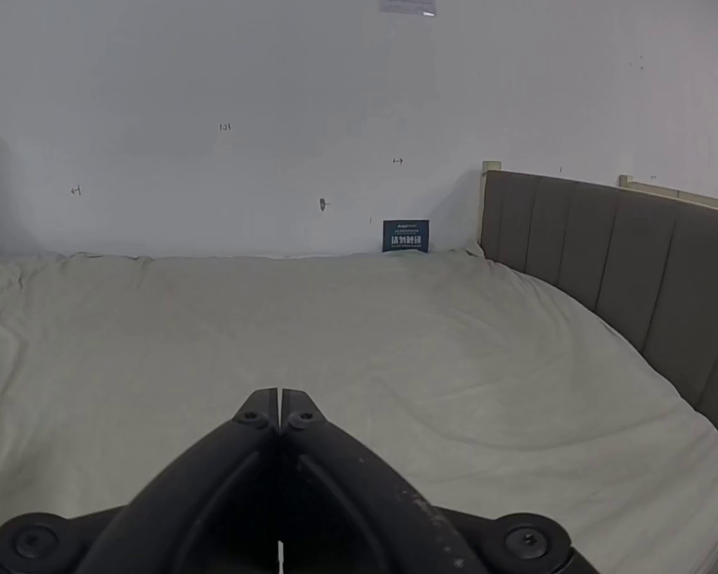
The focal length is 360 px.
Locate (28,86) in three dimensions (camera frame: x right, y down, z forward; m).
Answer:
(-1.323, -0.795, 0.838)

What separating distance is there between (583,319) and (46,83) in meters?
1.911

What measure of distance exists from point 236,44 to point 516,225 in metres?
1.103

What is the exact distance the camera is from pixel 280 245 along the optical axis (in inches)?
49.52

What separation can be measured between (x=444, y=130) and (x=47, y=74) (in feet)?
5.270

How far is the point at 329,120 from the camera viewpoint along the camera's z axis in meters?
1.136

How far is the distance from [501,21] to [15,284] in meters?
1.989

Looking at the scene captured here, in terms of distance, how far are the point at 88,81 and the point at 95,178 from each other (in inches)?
15.62

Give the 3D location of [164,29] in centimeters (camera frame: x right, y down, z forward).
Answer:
(-66.3, -92.1, 90.2)

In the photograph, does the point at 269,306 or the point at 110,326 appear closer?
the point at 110,326

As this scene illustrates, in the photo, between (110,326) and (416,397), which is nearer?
(416,397)

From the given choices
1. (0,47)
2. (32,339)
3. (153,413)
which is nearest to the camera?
(153,413)

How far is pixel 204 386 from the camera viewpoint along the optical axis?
0.512 m

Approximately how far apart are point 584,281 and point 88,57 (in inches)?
68.89

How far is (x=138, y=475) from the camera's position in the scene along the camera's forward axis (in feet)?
1.085

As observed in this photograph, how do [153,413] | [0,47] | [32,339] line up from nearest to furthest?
[153,413] < [32,339] < [0,47]

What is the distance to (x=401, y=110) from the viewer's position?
116.4 centimetres

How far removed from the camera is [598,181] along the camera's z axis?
4.556 ft

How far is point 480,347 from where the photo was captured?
652mm

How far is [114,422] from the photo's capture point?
0.395 meters

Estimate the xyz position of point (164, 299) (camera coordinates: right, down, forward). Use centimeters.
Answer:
(-47.4, 4.2, 78.8)

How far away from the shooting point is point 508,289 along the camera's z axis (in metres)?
0.901

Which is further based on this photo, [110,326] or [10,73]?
[10,73]
